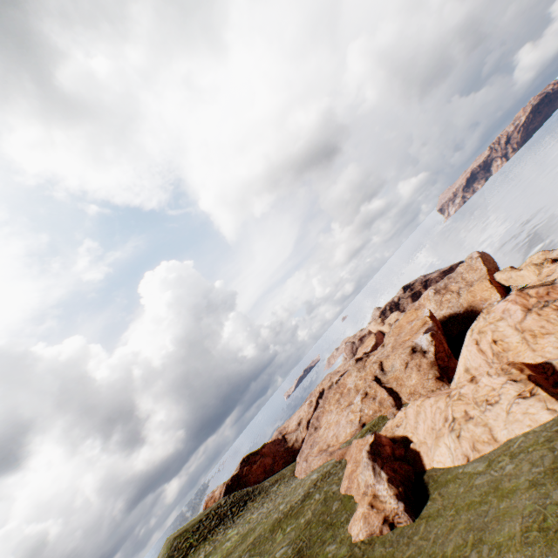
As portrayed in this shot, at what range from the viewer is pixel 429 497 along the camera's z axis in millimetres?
17875

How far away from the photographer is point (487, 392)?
19.3 metres

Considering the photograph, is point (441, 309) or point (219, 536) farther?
point (441, 309)

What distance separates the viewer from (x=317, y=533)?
21922 millimetres

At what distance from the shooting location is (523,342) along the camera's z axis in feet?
74.6

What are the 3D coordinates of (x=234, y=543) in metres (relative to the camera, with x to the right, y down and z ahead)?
(-5.16, 31.00, 32.69)

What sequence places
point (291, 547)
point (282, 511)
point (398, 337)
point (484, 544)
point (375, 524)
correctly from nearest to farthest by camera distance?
1. point (484, 544)
2. point (375, 524)
3. point (291, 547)
4. point (282, 511)
5. point (398, 337)

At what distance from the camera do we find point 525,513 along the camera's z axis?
10.7m

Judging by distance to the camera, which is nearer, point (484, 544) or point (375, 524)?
point (484, 544)

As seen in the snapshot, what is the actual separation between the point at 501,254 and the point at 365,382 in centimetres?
5751

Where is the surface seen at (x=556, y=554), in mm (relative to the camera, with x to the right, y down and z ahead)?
(8258, 8180, 8297)

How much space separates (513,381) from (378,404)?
84.6 ft

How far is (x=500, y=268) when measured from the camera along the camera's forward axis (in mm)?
69125

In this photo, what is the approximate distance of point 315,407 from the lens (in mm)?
79562

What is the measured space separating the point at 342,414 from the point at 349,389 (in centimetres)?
1400

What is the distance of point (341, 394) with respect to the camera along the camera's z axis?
63.9m

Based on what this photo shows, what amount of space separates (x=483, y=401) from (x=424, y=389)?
62.5 ft

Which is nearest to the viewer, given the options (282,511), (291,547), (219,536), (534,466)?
(534,466)

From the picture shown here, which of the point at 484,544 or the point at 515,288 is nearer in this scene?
the point at 484,544

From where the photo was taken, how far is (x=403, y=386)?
41.5 meters

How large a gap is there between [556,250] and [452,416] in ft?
150

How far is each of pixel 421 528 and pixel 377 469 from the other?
21.4ft

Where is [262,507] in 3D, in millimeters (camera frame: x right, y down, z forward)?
(-2307, 32736, 39906)
